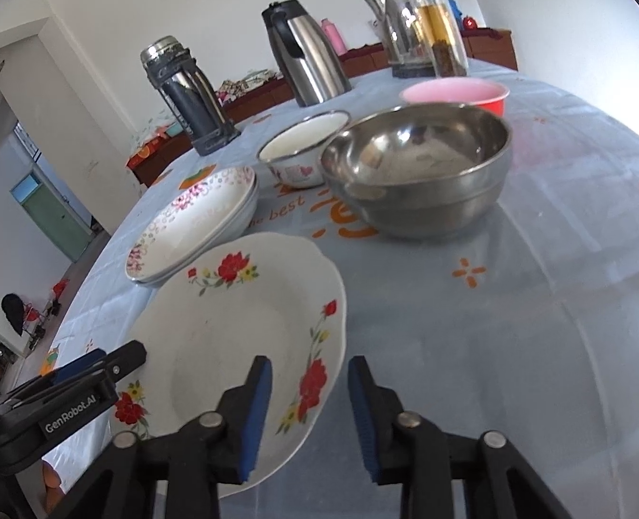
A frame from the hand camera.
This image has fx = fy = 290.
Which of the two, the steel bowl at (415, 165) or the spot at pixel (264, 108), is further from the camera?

The more distant is the spot at pixel (264, 108).

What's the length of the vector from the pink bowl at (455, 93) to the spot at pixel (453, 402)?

~31.7 cm

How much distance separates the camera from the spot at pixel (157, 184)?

Somewhere near 71.0 cm.

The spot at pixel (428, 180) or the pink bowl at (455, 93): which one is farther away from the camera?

The pink bowl at (455, 93), it's more distant.

